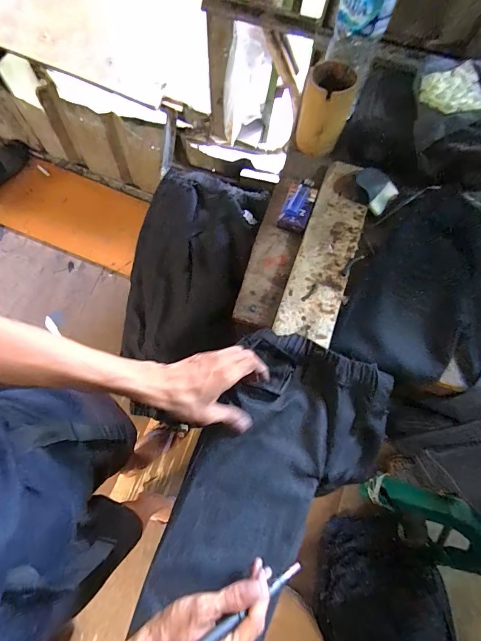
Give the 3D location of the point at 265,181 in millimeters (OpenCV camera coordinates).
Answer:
(89, -498, 1211)

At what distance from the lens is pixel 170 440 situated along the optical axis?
1.284 meters

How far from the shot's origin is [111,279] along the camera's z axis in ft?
4.988

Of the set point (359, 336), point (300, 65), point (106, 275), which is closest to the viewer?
point (359, 336)

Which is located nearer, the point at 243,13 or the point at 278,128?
the point at 243,13

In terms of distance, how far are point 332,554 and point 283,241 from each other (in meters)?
1.088

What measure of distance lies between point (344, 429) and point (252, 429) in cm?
14.3

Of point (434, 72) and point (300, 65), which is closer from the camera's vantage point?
point (434, 72)

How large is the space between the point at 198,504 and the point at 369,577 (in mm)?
967

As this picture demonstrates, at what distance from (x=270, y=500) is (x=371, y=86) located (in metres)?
0.781

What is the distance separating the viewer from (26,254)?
1.528 m

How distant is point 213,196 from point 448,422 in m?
0.759

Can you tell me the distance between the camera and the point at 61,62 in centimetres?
112.9

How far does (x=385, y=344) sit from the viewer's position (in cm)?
57.4

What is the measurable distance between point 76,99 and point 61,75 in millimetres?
83

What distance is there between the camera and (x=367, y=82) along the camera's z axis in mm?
686

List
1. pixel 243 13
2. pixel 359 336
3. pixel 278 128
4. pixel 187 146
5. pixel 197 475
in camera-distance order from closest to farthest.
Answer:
1. pixel 197 475
2. pixel 359 336
3. pixel 243 13
4. pixel 278 128
5. pixel 187 146

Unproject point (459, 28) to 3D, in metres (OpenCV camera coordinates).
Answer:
(0.450, -0.600, 0.695)

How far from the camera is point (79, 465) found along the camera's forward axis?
480mm

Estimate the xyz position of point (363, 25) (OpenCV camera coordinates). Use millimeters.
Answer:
(201, -480, 550)

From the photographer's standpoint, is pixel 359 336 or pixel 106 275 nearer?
pixel 359 336

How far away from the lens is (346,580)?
1094mm

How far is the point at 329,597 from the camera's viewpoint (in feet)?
3.555
